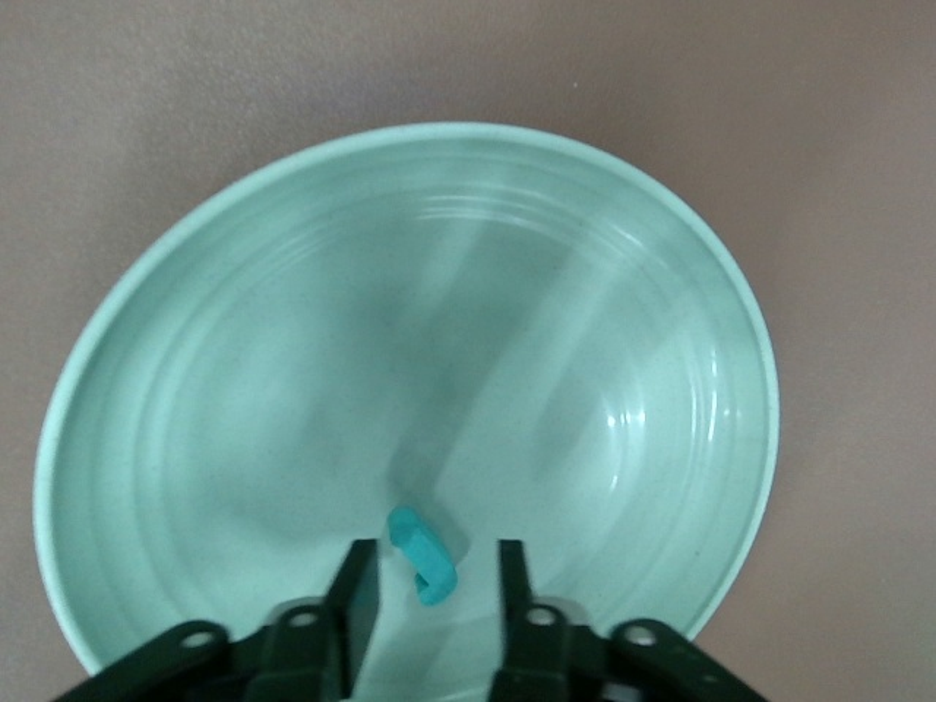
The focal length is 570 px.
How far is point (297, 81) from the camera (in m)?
0.139
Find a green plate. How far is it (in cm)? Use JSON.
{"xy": [439, 322], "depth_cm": 15.7}
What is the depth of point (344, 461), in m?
0.162
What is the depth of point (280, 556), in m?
0.164
